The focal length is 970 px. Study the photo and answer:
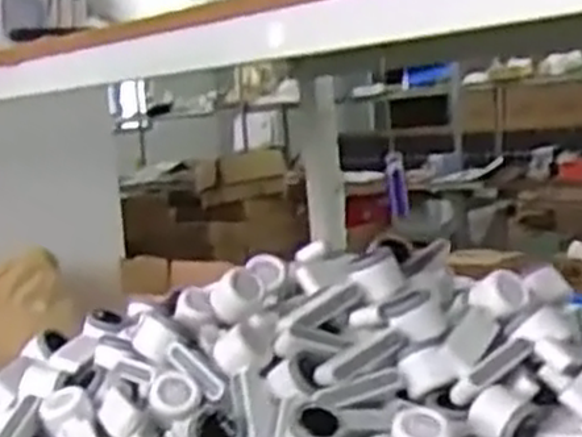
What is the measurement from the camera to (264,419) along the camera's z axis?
1.018 metres

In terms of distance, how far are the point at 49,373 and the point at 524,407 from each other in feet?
1.790

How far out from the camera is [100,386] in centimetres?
111.4

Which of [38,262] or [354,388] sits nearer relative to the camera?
[354,388]

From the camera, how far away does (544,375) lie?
1046mm

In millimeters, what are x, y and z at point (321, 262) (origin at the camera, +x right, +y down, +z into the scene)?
(39, 56, 1238)

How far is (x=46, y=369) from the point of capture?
114.8 centimetres

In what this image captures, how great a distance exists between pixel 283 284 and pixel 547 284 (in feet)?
1.060

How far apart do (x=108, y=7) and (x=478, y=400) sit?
737mm

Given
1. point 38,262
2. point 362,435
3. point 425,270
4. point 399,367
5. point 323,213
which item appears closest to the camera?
point 362,435

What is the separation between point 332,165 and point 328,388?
71.8cm

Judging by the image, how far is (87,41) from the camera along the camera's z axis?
1.074m

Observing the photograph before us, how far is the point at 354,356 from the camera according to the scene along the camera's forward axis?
1066 millimetres

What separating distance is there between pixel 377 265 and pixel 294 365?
0.177 meters

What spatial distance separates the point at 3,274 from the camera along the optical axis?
2.544m

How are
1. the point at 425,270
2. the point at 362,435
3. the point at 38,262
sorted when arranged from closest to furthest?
the point at 362,435 → the point at 425,270 → the point at 38,262

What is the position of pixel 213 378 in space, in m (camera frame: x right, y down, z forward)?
(-0.086, 0.180, 1.085)

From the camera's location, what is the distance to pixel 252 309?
1138 millimetres

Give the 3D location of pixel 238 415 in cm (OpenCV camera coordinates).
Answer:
(-5.4, 20.7, 101.2)

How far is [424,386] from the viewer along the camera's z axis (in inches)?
41.37

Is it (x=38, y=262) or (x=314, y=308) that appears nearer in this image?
(x=314, y=308)

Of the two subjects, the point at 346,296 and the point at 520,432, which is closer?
the point at 520,432

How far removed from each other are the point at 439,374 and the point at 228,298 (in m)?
0.253
